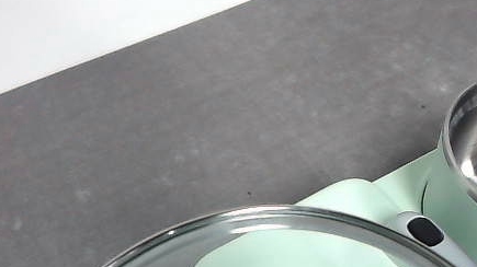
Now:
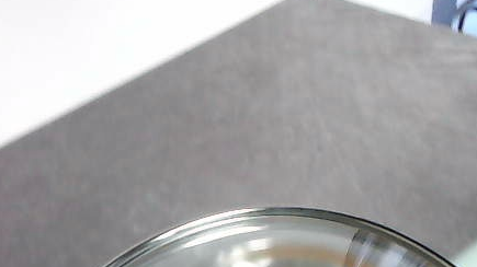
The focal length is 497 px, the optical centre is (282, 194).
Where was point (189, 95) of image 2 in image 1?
out of view
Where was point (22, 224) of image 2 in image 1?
[311, 48]
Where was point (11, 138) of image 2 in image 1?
out of view
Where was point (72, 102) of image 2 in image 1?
out of view
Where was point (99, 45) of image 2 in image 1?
out of view
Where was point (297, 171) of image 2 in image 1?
out of view
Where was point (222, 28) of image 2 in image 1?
out of view
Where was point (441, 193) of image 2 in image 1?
out of view
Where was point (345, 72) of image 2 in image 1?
out of view
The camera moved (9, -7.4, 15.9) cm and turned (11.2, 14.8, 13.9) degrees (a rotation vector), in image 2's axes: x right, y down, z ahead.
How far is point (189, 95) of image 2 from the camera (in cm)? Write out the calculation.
In image 1: out of view, so can't triangulate
Estimated depth ≈ 64.5 cm
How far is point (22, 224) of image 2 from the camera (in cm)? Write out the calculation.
In image 1: (311, 48)
Lens distortion: small
With the camera's turn undone = (311, 48) rotated by (-11.2, -14.8, -13.9) degrees = (159, 159)
Disparity in x = 159 − 22 = 137 px
Pixels from centre = 159 − 282 = -123 px
Depth = (focal length × move right − pixels from centre × move ahead) ÷ disparity = (497 × 9 − (-123) × 15.9) ÷ 137 = (4473 − (-1955.7)) ÷ 137 = 6428.7 ÷ 137 = 46.9 cm
